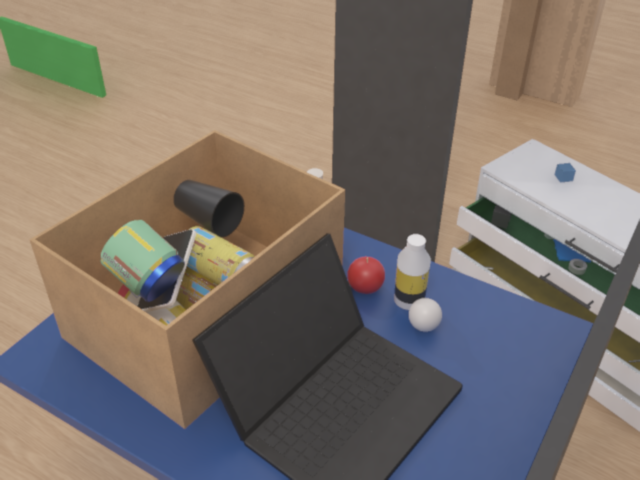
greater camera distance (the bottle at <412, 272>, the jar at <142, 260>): the bottle
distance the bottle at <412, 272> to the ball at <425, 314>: 0.07 metres
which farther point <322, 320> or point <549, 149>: point <549, 149>
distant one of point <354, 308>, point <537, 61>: point <537, 61>
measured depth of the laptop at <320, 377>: 1.16 metres
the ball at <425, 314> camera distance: 1.22 metres
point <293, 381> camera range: 1.14 metres
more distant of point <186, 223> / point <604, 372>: point <604, 372>
